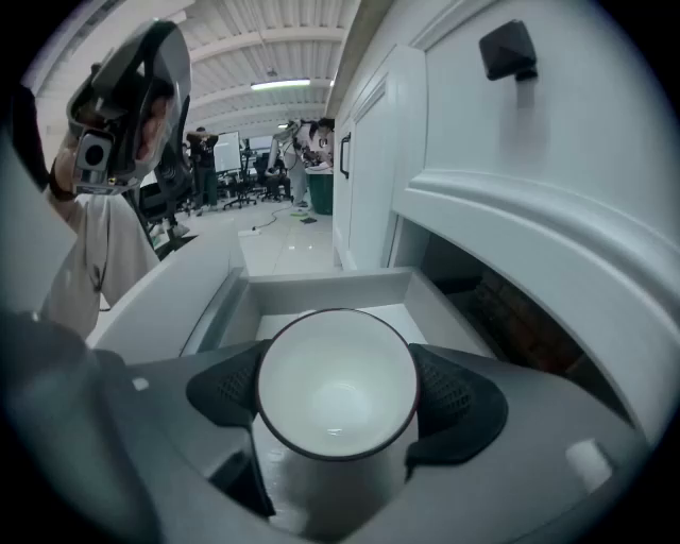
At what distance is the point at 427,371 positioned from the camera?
0.06 metres

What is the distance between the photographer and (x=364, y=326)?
8.5cm

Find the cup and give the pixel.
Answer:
[337, 384]

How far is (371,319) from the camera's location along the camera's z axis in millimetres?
85

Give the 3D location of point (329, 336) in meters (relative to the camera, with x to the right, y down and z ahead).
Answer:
(-0.006, 0.037, 0.086)

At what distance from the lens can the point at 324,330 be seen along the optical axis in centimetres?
8.6

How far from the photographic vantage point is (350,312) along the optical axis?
0.09m

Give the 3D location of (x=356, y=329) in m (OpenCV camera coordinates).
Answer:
(0.009, 0.034, 0.086)

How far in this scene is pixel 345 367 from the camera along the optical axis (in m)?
0.08

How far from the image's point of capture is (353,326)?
8.7 cm

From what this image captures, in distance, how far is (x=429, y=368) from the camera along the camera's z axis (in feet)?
0.21
